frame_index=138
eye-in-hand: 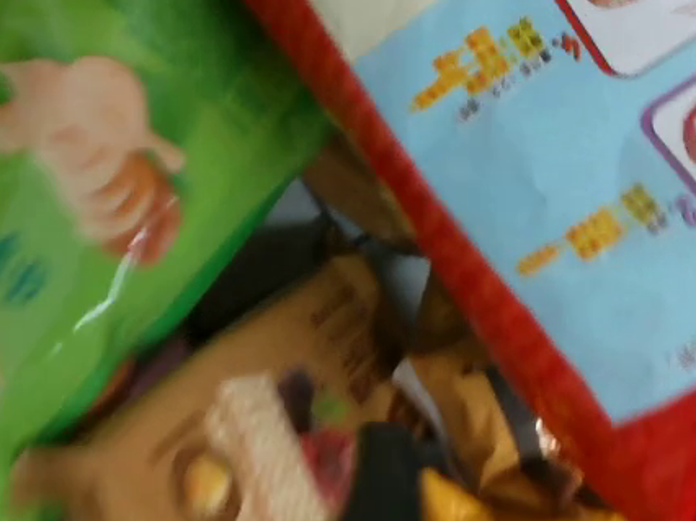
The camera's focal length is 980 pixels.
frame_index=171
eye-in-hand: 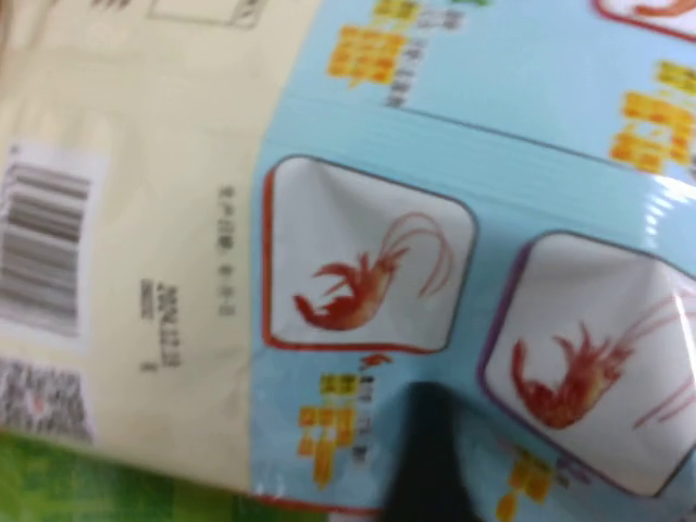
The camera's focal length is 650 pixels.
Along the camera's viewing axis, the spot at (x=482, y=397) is 13.6cm out.
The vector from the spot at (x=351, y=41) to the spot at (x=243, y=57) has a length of 2.5cm.
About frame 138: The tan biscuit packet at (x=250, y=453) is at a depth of 23.0cm.
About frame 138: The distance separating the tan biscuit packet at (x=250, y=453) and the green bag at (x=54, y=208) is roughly 7.3cm.
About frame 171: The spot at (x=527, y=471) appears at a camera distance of 14.1cm.
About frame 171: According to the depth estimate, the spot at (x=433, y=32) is 14.0cm from the camera.
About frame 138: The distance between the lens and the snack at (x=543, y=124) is 19.8cm.
